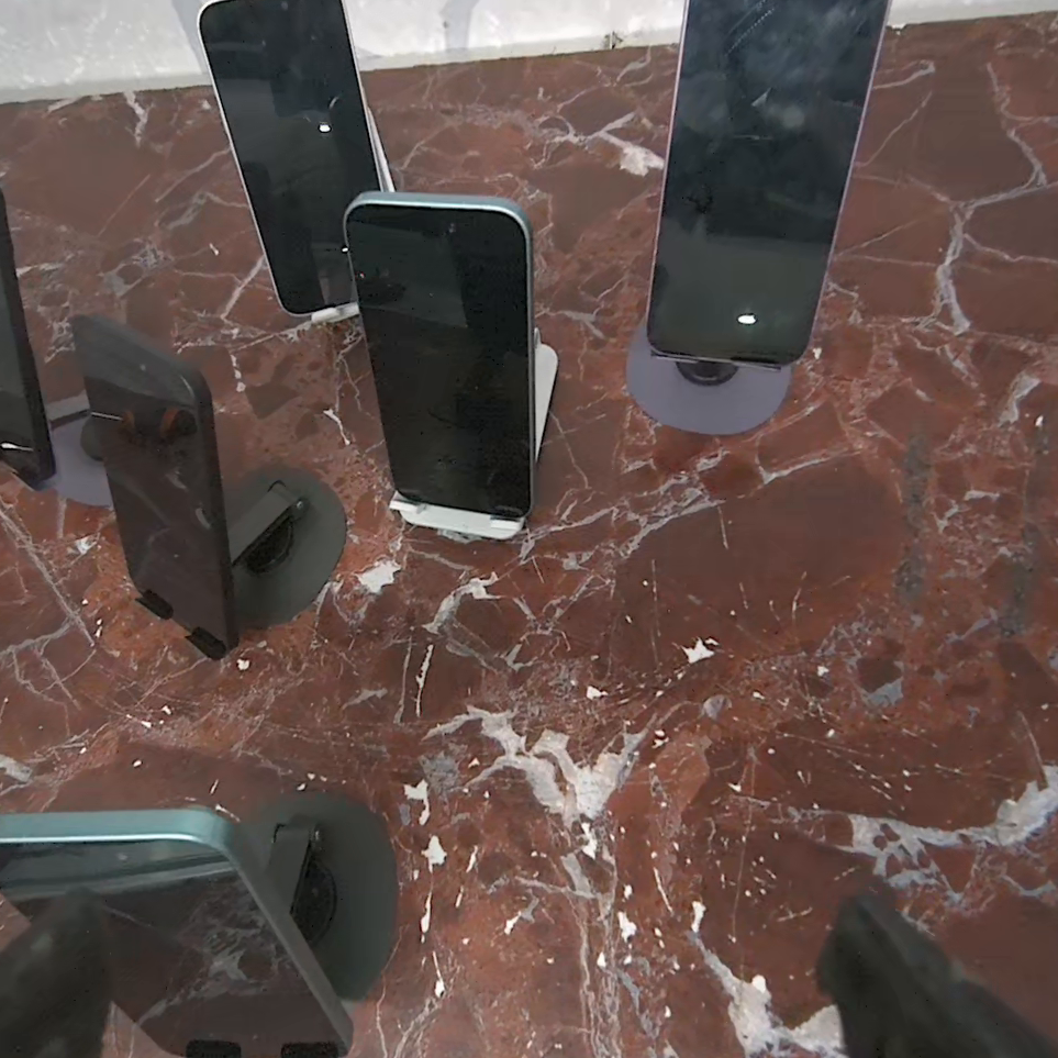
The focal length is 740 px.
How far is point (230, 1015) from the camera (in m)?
0.25
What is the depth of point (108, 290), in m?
0.50
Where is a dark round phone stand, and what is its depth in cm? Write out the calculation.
Pixel: (695, 397)
Opposite edges: (626, 371), (778, 409)
Size in pixels = √((778 - 626)² + (409 - 371)²) = 157 px
Physical size ≈ 7.9 cm
Distance = focal length · physical size / size in pixels = 740 · 7.9 / 157 = 37.2 cm
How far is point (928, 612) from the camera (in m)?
0.33
